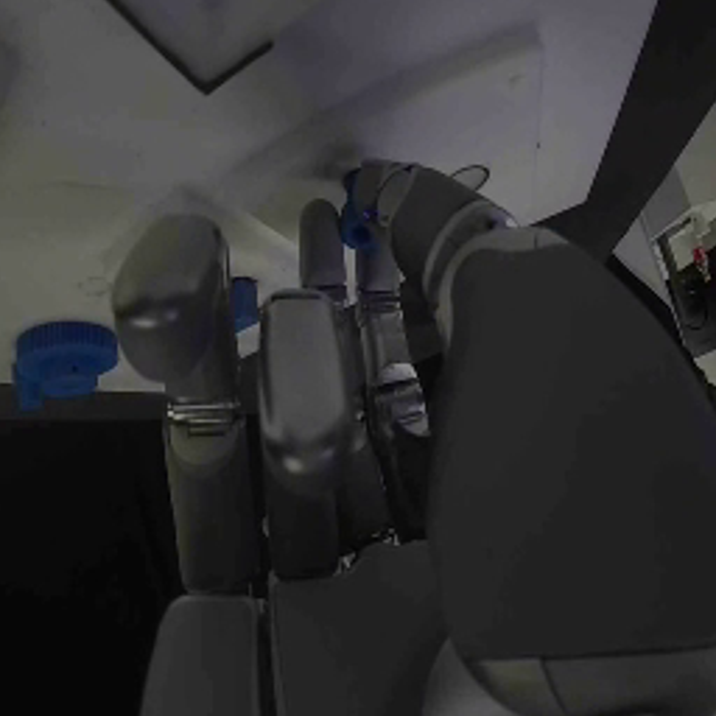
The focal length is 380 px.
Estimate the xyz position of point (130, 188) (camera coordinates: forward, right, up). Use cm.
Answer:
(11.1, -7.8, 4.1)

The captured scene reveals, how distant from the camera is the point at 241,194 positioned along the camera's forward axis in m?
0.130

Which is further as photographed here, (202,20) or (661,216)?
(661,216)

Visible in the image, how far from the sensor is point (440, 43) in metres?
0.084

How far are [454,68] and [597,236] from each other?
0.935 ft

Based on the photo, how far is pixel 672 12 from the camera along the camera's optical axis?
0.074 metres

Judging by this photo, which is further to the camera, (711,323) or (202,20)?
(711,323)

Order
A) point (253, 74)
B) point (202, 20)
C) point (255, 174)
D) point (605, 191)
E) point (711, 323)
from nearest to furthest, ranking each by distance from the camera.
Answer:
point (202, 20) < point (253, 74) < point (255, 174) < point (605, 191) < point (711, 323)

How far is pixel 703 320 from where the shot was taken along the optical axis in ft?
3.760

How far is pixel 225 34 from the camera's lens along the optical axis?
0.060m

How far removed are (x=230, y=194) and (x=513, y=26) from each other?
103 mm

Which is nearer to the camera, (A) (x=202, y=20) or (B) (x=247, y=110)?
(A) (x=202, y=20)

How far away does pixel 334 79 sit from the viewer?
0.309ft

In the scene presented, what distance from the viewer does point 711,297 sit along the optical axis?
111.4 cm

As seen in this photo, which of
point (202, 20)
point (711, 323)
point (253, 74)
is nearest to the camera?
point (202, 20)

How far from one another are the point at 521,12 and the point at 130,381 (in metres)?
0.326

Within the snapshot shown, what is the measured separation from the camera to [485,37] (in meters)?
0.083

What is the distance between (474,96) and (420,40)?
1.16 inches

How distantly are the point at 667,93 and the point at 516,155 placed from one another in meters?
0.084

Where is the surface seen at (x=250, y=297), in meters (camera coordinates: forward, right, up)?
(0.181, -0.053, 0.022)

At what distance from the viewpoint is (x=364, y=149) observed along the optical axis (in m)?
0.120

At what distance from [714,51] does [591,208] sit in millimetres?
141

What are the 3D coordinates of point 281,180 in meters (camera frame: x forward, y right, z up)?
(0.127, -0.029, 0.049)
